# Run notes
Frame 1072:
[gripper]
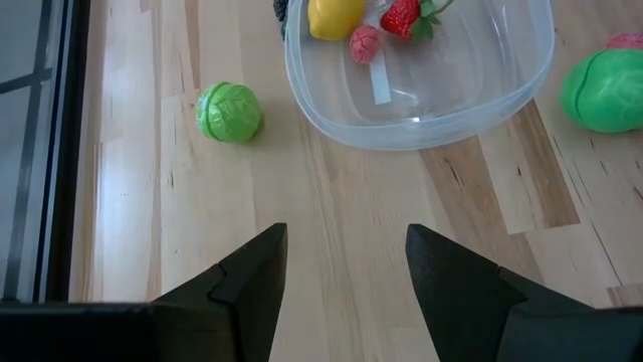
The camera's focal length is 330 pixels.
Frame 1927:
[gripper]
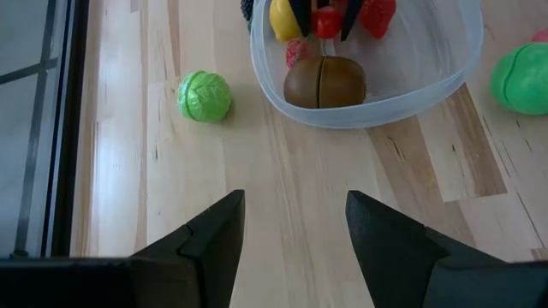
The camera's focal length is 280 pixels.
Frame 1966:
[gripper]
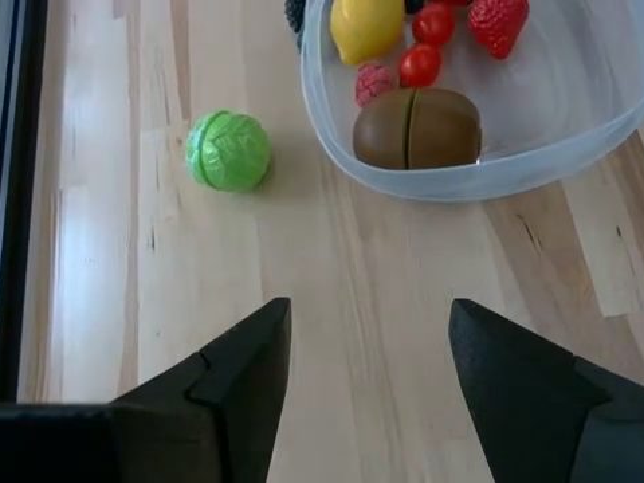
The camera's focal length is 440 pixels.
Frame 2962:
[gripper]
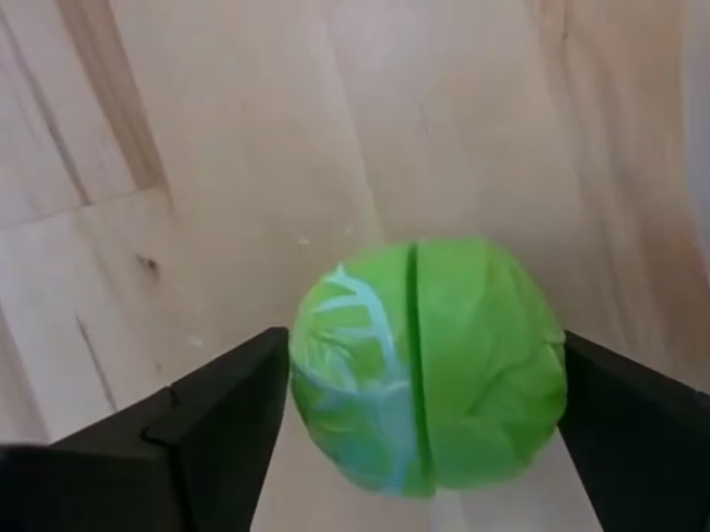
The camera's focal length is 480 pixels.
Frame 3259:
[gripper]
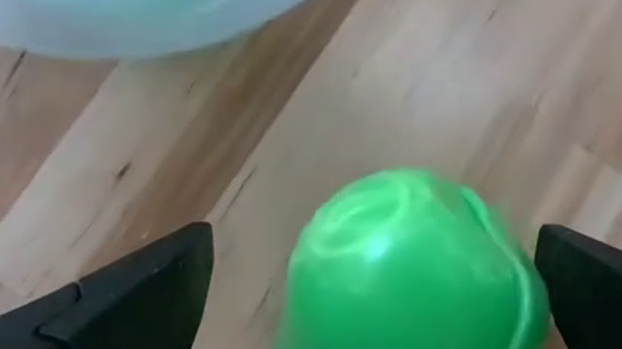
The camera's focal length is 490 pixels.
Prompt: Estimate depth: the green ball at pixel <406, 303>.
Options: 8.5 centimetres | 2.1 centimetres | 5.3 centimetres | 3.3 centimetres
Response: 8.5 centimetres

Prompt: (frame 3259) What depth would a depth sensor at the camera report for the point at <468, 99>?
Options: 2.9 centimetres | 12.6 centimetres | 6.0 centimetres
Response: 12.6 centimetres

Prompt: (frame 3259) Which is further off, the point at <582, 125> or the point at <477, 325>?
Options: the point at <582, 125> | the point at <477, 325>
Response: the point at <582, 125>

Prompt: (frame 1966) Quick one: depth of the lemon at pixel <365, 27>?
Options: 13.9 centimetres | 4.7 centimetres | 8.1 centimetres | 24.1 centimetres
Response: 24.1 centimetres

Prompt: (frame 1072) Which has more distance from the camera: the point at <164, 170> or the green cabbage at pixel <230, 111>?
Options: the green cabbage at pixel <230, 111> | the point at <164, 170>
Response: the point at <164, 170>

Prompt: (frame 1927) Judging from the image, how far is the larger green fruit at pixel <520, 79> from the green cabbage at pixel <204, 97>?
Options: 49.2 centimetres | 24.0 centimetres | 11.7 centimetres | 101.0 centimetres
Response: 24.0 centimetres

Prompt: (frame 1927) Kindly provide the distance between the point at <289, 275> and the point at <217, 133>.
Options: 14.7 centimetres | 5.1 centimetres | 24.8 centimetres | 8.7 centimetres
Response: 14.7 centimetres

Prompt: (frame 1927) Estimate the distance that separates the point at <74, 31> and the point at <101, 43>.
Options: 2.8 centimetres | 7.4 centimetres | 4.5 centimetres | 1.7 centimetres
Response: 4.5 centimetres

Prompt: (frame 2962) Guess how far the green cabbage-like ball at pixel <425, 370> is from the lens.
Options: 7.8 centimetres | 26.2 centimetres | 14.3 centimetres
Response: 7.8 centimetres

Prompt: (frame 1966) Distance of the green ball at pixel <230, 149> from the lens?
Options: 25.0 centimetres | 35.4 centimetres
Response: 25.0 centimetres

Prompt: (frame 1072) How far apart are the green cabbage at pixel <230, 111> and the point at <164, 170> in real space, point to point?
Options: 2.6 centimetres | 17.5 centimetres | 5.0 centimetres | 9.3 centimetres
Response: 9.3 centimetres

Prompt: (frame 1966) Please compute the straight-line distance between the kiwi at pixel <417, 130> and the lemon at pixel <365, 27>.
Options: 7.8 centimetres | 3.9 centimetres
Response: 7.8 centimetres

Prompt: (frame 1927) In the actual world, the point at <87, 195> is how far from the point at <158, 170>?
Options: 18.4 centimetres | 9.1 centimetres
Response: 9.1 centimetres

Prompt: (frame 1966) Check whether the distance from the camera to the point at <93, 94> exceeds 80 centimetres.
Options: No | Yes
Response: No

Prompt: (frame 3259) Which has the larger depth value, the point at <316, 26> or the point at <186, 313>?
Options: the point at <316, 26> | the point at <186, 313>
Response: the point at <316, 26>

